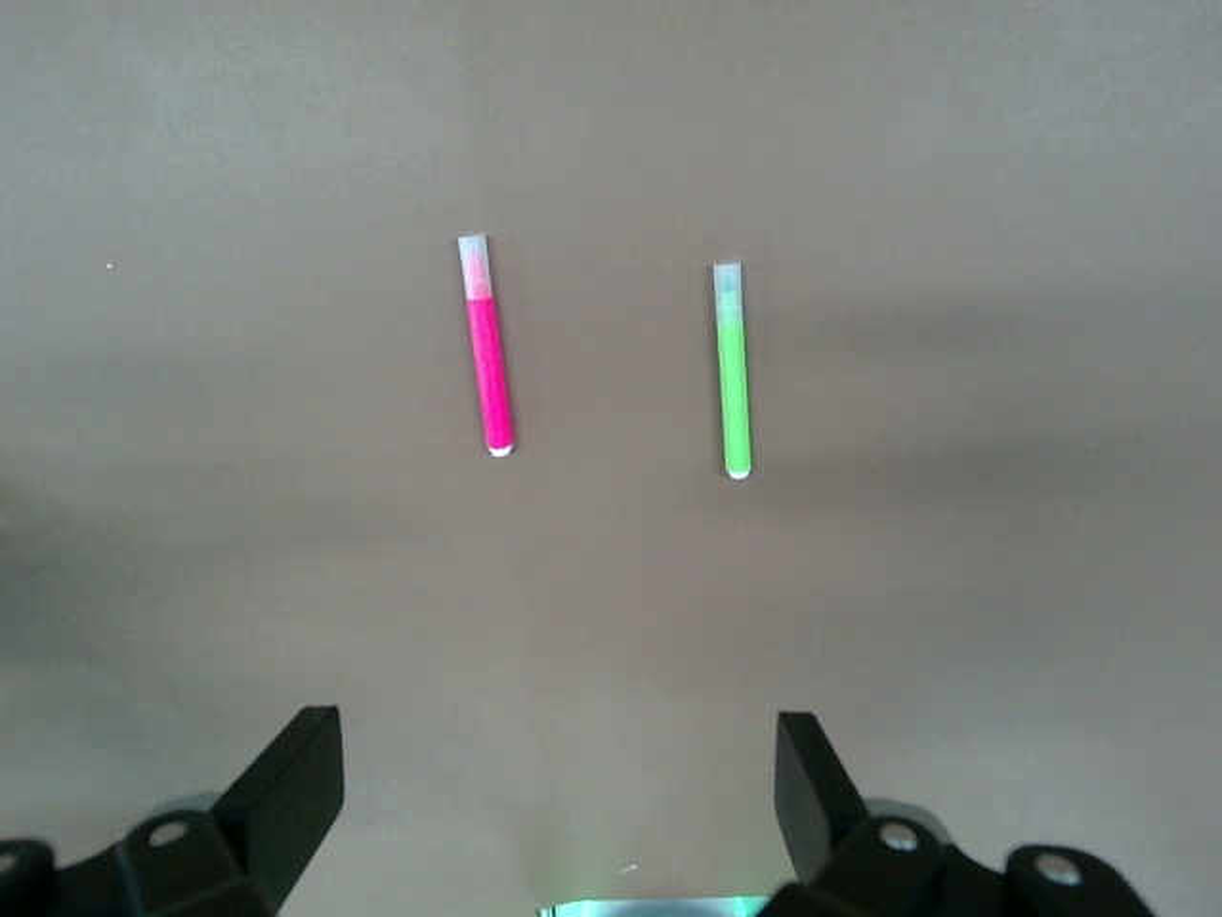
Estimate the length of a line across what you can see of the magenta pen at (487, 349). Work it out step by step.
True size ≈ 13.3 cm
Edge pixels: (472, 235), (501, 455)
Apparent size = √((501 - 472)² + (455 - 235)²) = 222 px
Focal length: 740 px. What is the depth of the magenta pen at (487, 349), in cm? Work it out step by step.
Distance = focal length × true size / apparent size = 740 × 13.3 / 222 = 44.3 cm
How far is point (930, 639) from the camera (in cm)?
51.9
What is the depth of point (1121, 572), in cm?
50.0
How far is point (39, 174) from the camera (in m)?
0.418
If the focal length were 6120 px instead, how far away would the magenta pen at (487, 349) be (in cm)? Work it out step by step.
Distance = focal length × true size / apparent size = 6120 × 13.3 / 222 = 366.6 cm
